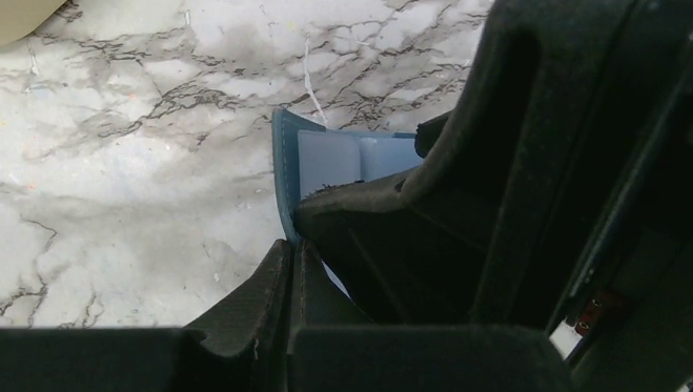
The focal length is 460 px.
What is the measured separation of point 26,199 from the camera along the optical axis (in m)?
0.205

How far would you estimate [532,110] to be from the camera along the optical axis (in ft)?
0.160

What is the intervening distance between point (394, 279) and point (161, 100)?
0.499ft

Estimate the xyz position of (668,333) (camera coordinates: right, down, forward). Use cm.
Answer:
(4.7, 2.0, 6.9)

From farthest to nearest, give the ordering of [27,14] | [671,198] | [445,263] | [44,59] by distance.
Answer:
[44,59], [27,14], [445,263], [671,198]

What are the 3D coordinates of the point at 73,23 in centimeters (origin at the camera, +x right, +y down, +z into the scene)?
(-12.7, -8.0, 20.1)

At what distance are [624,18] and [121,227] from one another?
219 millimetres

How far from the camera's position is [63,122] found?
0.204 meters

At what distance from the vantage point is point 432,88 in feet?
0.735

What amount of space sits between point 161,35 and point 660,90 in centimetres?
21.2

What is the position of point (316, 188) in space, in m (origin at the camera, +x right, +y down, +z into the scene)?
(-0.011, -0.002, 0.155)

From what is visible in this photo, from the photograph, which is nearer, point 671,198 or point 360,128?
point 671,198

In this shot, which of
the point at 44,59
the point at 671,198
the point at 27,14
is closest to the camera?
the point at 671,198

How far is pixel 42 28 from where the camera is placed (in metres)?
0.200

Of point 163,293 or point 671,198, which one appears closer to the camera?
point 671,198

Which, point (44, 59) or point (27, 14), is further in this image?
point (44, 59)

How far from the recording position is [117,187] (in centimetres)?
21.0

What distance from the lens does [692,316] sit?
65 millimetres

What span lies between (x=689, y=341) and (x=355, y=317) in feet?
0.163

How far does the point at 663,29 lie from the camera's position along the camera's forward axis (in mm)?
38

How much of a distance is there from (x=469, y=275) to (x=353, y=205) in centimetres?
3.2

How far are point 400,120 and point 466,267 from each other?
0.458ft

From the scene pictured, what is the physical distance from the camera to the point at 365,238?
0.383ft
